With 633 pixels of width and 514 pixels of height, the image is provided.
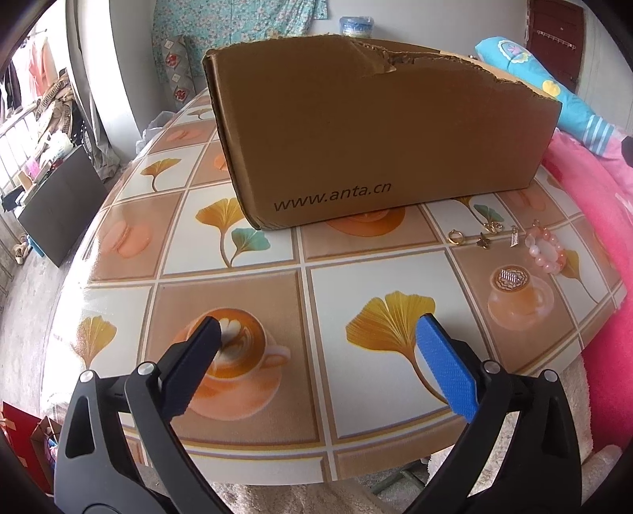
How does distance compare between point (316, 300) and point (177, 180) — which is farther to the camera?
point (177, 180)

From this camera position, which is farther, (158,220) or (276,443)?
(158,220)

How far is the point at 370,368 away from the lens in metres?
0.104

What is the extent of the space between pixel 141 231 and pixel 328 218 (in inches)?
6.00

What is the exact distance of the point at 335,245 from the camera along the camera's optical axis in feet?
0.496

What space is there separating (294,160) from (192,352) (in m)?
0.102

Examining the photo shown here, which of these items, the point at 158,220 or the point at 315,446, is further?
the point at 158,220

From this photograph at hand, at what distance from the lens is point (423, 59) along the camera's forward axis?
83mm

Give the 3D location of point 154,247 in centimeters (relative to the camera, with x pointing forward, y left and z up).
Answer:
(15.1, 12.2, 0.3)

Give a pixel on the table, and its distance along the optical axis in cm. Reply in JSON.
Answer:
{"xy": [356, 395], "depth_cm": 9.6}

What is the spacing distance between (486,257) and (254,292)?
15.5 centimetres

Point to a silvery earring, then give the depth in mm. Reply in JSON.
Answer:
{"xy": [513, 237], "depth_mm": 152}

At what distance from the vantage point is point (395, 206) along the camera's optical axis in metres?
0.169

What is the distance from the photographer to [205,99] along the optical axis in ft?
1.324

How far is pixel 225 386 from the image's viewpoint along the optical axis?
0.097 meters

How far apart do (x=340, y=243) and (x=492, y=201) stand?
0.156 m

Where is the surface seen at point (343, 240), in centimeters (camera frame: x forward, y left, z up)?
(15.3, -1.6, 0.7)

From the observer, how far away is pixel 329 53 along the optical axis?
0.078 meters

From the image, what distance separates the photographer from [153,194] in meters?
0.191
